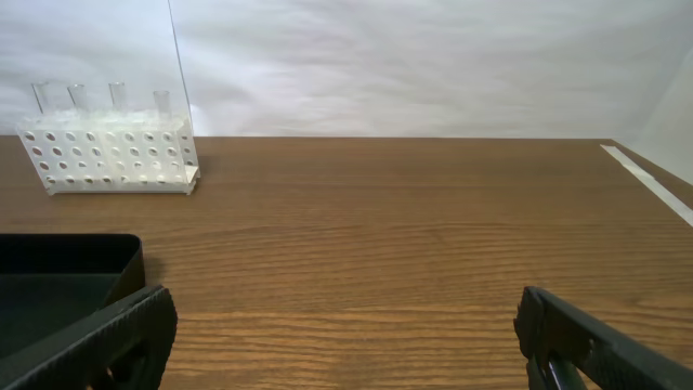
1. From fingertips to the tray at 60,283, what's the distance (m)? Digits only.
0.346
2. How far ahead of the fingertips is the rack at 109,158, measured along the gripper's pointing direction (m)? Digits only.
0.300
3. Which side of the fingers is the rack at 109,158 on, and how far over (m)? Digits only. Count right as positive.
-0.311
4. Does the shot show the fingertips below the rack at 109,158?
yes
